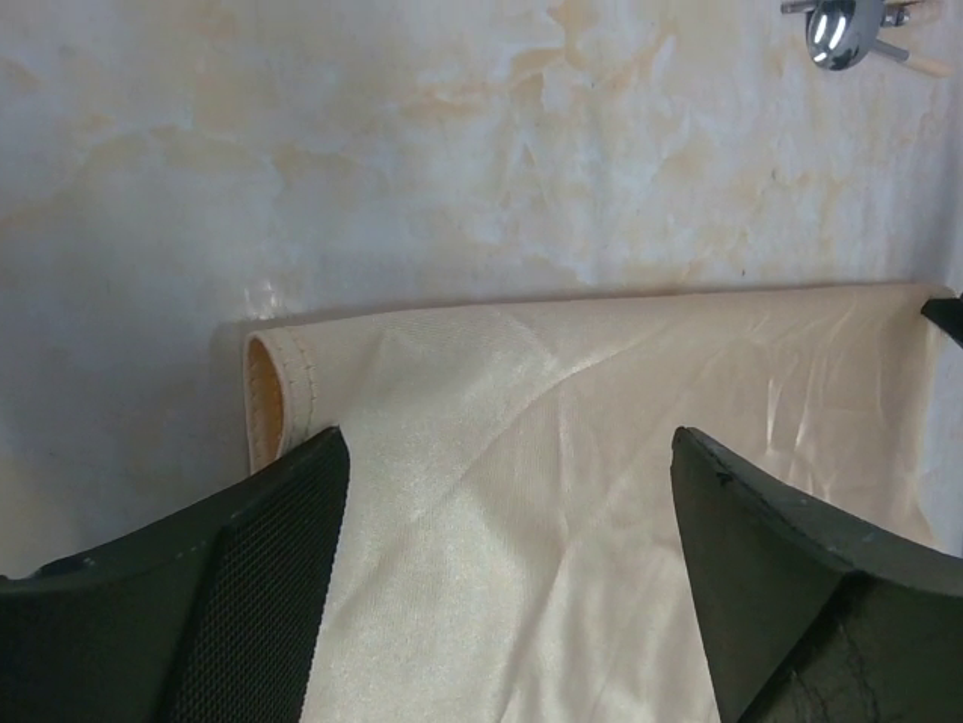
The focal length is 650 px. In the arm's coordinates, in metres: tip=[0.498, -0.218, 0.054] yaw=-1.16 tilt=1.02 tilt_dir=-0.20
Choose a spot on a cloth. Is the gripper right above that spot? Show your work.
Cloth: at (509, 609)
Spot straight below the gripper: (432, 426)
Error right in the picture ~ 0.032 m
Error up in the picture ~ -0.063 m
Picture right, in the arm's axes = (cos(yaw), sin(yaw)) = (cos(-1.16), sin(-1.16)) = (0.399, -0.917)
Picture up, in the arm's axes = (-sin(yaw), cos(yaw)) = (0.917, 0.399)
Move = error right * picture right + error up * picture up = 0.032 * (0.399, -0.917) + (-0.063) * (0.917, 0.399) = (-0.045, -0.054) m
Target = tip + move = (0.498, -0.218) + (-0.045, -0.054) = (0.453, -0.272) m
Length of the move = sqrt((-0.045)**2 + (-0.054)**2) = 0.070 m
Lined up (within 0.02 m)? 0.070 >= 0.02, so no
